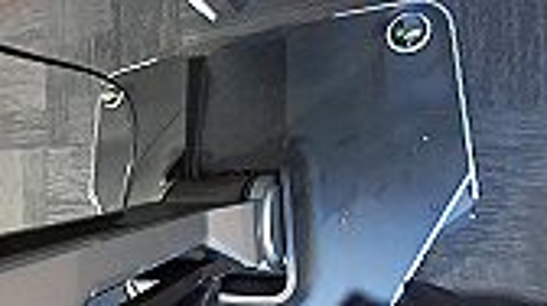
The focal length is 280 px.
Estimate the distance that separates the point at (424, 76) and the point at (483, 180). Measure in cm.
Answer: 35.5
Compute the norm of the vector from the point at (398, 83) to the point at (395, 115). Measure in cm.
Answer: 4.6
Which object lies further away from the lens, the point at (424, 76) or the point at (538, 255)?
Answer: point at (538, 255)
